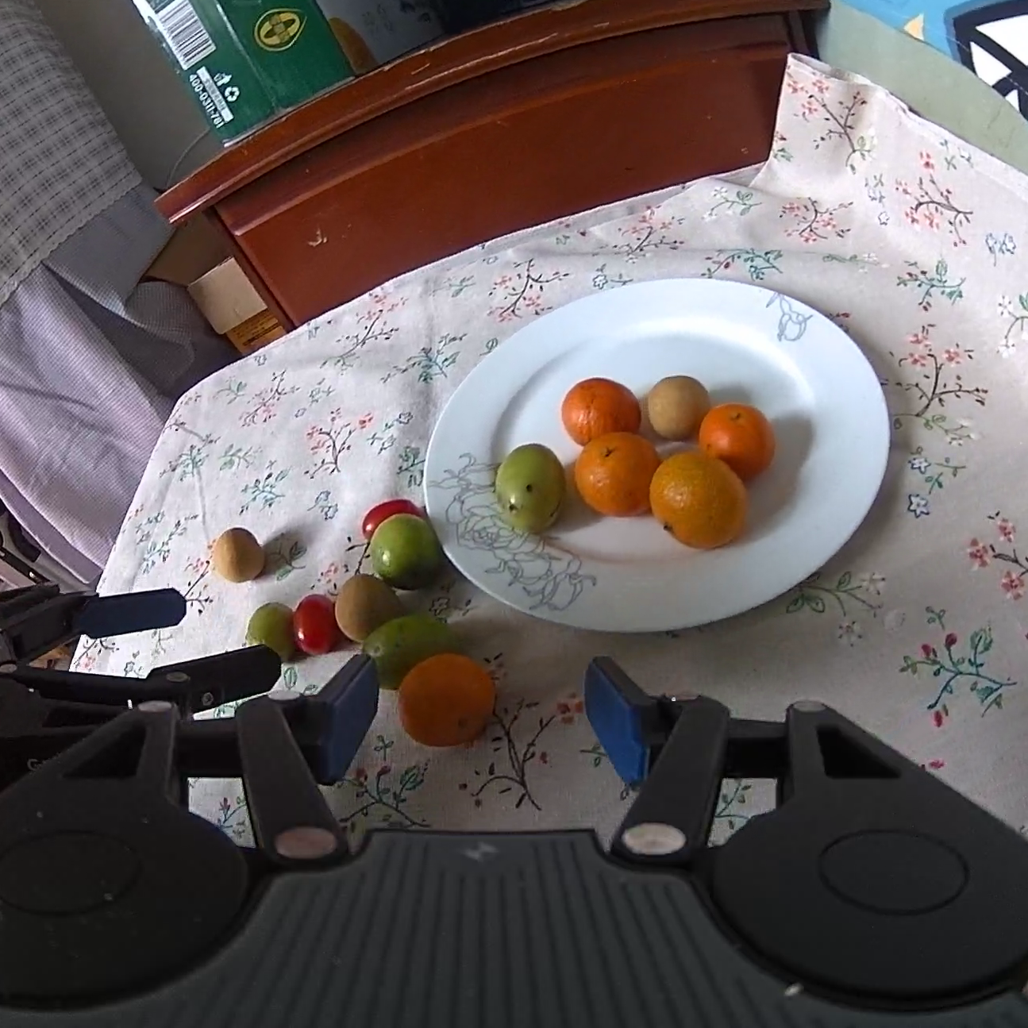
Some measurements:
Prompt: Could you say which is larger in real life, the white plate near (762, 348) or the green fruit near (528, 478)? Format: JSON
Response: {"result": "white plate"}

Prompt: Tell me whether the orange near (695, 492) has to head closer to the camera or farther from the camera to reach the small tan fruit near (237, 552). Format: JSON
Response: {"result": "farther"}

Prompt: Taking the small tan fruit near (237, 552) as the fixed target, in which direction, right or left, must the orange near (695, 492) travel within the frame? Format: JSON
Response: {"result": "left"}

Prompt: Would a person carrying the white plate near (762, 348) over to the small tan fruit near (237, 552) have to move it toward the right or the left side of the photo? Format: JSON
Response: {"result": "left"}

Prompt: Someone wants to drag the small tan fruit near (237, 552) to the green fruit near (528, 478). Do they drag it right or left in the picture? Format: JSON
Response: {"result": "right"}

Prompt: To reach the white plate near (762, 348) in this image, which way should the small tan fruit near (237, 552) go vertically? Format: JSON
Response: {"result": "up"}

